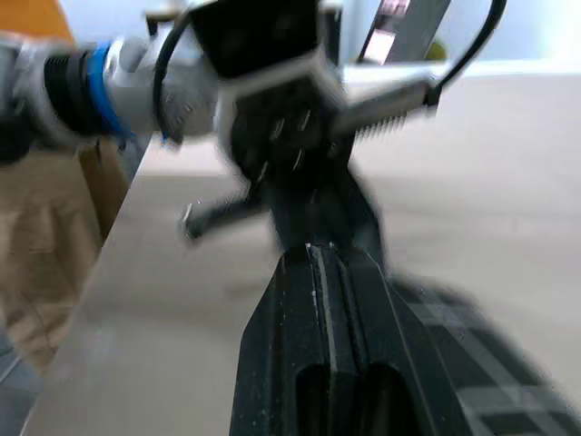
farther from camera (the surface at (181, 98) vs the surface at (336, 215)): surface at (181, 98)
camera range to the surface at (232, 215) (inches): 6.0
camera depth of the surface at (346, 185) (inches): 5.7
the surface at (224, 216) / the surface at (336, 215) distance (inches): 1.9
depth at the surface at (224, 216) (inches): 6.0
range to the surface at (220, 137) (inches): 6.0
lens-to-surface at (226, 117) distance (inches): 5.7
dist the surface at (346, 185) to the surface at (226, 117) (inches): 2.2
